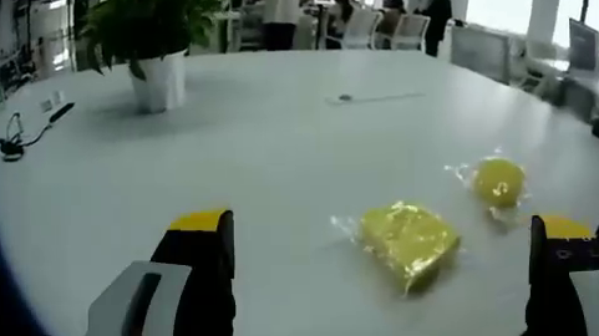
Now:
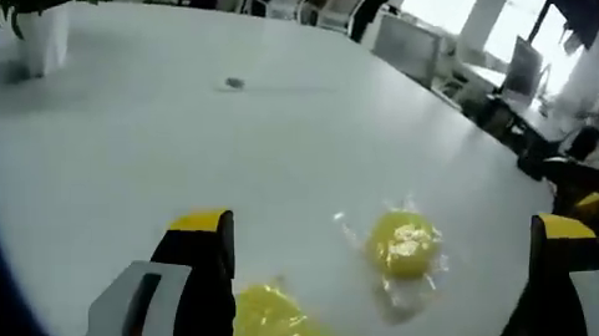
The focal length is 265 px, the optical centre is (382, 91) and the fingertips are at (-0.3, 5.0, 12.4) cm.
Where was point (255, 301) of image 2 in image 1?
[400, 213]
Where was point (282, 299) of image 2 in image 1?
[420, 210]
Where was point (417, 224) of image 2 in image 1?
[509, 164]
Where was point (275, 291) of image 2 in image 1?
[413, 207]
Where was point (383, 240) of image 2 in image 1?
[486, 178]
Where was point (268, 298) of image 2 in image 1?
[409, 209]
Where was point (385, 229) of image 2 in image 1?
[487, 171]
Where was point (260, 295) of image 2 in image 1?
[405, 210]
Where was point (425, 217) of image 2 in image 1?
[515, 162]
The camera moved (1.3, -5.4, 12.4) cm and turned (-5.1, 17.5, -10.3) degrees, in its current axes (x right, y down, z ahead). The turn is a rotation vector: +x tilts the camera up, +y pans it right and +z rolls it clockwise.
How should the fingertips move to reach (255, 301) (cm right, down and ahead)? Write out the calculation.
Same point in image 1: (400, 213)
Lens distortion: too large to triangulate
Depth by eye ≈ 13.5 cm
Right of the camera ≈ -9.7 cm
Down from the camera ≈ 16.1 cm
From the fingertips = (right, down, depth) − fingertips = (-9.7, 16.1, 13.5) − (-0.3, 5.0, 12.4) = (-9.4, 11.1, 1.1) cm
Is that point where the fingertips would close? no
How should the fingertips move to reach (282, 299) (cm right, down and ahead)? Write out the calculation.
Same point in image 1: (420, 210)
Lens distortion: too large to triangulate
Depth by eye ≈ 14.7 cm
Right of the camera ≈ -7.9 cm
Down from the camera ≈ 16.3 cm
From the fingertips = (right, down, depth) − fingertips = (-7.9, 16.3, 14.7) − (-0.3, 5.0, 12.4) = (-7.6, 11.3, 2.3) cm
Is that point where the fingertips would close? no
